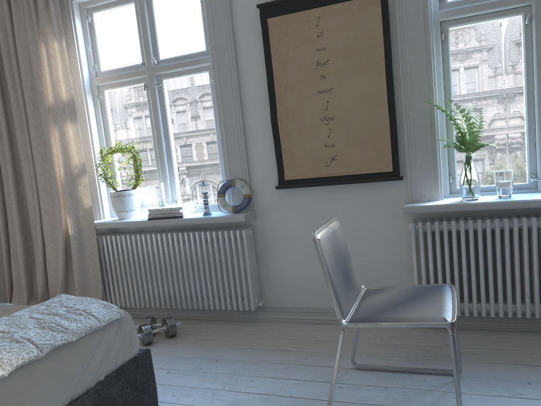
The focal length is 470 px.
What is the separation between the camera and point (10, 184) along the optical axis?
11.3 ft

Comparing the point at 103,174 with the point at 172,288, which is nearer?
the point at 172,288

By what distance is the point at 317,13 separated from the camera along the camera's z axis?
2.73 meters

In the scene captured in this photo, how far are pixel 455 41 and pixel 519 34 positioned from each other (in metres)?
0.32

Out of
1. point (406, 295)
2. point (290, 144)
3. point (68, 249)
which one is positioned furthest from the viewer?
point (68, 249)

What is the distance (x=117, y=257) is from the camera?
11.2 ft

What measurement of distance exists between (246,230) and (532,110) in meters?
1.78

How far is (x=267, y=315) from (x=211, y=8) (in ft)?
6.68

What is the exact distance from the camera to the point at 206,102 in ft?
10.7

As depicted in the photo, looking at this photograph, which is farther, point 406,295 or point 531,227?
point 531,227

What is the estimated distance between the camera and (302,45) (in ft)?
9.16

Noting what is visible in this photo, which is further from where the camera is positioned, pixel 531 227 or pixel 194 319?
pixel 194 319

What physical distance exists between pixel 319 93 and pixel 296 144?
338 millimetres

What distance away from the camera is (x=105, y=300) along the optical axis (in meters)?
3.51

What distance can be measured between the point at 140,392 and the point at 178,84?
6.95ft

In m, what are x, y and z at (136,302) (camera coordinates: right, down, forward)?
(-0.99, 0.67, 3.44)

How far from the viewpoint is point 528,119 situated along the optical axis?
8.42 feet

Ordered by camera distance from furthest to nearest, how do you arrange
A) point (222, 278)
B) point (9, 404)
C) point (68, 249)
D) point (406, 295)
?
point (68, 249), point (222, 278), point (406, 295), point (9, 404)

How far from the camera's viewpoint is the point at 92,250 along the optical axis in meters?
3.41

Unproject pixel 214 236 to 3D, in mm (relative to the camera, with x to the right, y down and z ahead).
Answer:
(-368, 161, 3091)

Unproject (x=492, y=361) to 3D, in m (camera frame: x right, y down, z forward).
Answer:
(1.09, 0.73, 2.30)

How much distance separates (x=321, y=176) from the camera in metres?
2.89

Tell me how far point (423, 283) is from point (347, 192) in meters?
0.69
